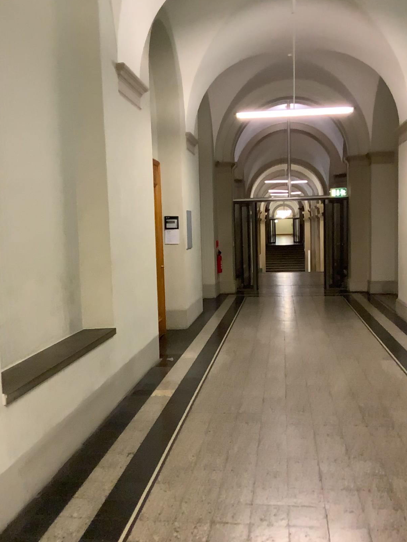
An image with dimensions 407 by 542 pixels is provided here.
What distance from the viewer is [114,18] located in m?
4.67

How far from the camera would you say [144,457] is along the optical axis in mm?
3637

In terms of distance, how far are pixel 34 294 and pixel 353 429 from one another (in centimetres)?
251

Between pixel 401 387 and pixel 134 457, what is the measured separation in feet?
8.51

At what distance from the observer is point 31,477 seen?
3.14m

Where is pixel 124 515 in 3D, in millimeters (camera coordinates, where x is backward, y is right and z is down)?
(-2910, -426, 1325)

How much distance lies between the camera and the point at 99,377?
14.4ft

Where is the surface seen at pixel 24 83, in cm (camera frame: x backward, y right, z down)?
(-358, -120, -125)

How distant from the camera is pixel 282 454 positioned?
3576mm

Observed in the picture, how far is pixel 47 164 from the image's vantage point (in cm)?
401

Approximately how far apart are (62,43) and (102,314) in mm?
2271

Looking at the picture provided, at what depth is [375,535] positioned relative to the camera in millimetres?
2635

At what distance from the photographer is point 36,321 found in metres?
3.74

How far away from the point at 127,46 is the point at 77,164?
1305 millimetres

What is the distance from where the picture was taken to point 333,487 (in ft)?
10.2

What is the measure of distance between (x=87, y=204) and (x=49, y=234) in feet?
2.06

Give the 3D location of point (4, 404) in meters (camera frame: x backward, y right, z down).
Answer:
(-2.85, -1.05, 0.71)
